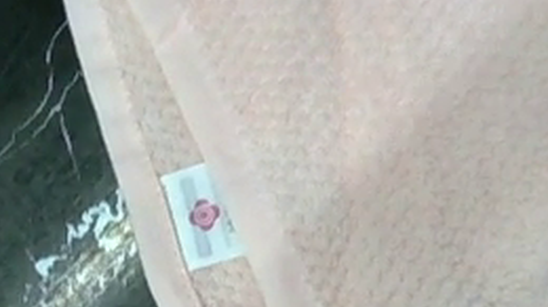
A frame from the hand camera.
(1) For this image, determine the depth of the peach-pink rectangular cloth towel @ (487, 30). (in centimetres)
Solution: About 22.4cm
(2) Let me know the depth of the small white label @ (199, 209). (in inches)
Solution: About 9.8in
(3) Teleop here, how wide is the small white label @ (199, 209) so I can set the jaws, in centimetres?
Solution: About 1.7cm
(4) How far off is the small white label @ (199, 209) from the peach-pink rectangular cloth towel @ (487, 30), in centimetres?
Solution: About 9.5cm
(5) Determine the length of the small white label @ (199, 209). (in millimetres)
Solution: About 31mm
